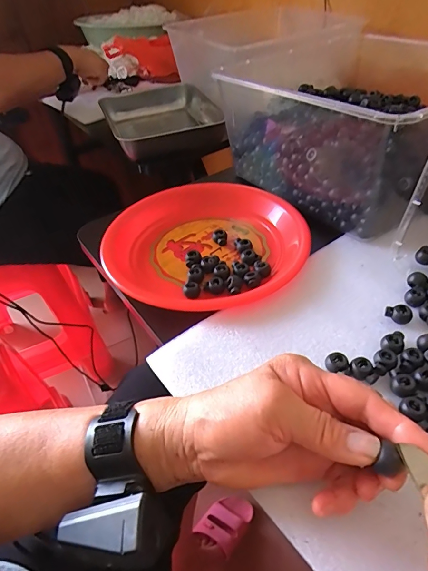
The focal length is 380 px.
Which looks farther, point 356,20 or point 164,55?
point 164,55

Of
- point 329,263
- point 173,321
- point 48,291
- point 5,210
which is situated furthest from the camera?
point 48,291

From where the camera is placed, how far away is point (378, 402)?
219 millimetres

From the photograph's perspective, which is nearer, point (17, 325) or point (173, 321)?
point (173, 321)

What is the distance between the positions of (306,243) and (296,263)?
1.24 inches

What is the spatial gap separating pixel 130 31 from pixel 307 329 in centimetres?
102.2

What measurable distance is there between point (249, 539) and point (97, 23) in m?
1.457

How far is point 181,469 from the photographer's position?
244 millimetres

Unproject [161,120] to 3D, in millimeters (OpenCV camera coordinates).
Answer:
(-113, -357, 824)

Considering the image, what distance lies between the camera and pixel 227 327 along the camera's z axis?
351 mm

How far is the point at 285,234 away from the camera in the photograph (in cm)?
42.1

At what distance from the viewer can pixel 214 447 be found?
0.224m

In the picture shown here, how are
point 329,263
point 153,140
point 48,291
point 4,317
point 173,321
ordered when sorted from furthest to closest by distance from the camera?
point 4,317, point 48,291, point 153,140, point 329,263, point 173,321

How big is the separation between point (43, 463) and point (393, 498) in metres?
0.230

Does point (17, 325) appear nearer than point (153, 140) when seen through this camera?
No

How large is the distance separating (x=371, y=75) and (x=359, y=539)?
28.35 inches

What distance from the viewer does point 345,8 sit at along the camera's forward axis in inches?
28.76

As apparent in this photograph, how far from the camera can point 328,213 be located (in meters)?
0.451

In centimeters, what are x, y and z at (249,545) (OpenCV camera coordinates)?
(7.9, 57.9, 85.0)

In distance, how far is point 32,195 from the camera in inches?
33.43

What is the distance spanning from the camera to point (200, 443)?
230 mm

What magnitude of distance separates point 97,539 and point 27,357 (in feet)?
3.068

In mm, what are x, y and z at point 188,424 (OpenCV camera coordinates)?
(-16, 86, 237)
